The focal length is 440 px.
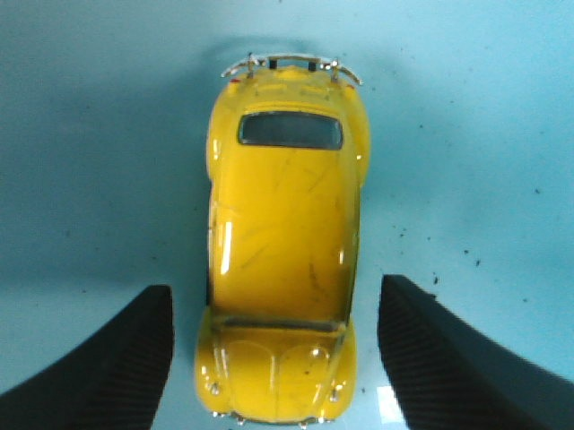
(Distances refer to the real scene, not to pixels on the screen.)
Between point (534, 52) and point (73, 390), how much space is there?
0.162m

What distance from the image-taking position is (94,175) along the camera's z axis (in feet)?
0.494

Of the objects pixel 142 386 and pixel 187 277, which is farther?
pixel 187 277

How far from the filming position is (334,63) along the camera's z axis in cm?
14.6

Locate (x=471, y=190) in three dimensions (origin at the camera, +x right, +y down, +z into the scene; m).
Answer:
(0.064, -0.002, 0.154)

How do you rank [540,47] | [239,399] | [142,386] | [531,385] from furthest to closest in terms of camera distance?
1. [540,47]
2. [239,399]
3. [142,386]
4. [531,385]

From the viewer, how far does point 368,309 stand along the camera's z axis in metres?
0.157

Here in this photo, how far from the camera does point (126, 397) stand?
8.5 cm

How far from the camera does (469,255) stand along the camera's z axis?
0.511 ft

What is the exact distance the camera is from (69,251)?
152 millimetres

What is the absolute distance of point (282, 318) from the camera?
11.0 centimetres

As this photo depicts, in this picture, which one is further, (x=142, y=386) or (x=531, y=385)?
(x=142, y=386)

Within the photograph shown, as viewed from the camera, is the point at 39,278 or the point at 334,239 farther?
the point at 39,278

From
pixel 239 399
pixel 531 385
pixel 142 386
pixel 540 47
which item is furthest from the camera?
pixel 540 47

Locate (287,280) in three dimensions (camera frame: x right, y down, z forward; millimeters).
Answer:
(0, 21, 109)

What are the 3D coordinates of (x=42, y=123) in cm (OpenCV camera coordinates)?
(-8.2, -2.4, 14.9)

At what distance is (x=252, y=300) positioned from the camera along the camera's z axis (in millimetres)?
109

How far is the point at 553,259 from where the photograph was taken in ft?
0.510

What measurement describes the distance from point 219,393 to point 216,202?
5.1cm

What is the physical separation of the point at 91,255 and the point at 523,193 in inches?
5.94

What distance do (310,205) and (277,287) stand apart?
22mm

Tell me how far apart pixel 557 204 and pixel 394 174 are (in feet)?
0.189

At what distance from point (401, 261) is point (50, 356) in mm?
128
